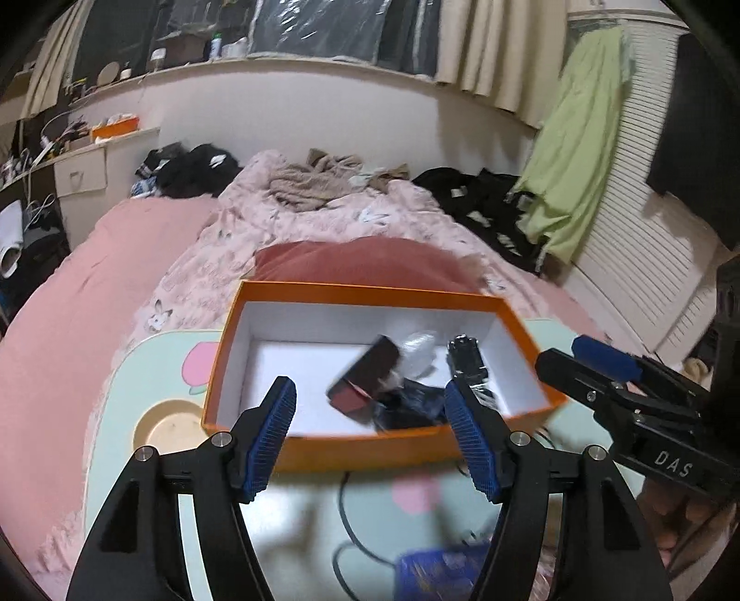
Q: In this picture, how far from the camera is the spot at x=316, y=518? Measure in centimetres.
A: Roughly 14.1 centimetres.
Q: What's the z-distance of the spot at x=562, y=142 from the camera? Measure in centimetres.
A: Roughly 71.7 centimetres.
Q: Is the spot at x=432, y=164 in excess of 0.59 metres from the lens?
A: Yep.
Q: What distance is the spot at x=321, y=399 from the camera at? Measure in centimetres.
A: Roughly 21.4 centimetres.
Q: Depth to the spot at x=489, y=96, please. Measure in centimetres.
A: Roughly 90.6 centimetres.
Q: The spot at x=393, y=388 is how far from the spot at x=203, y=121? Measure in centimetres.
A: Roughly 134.7 centimetres.
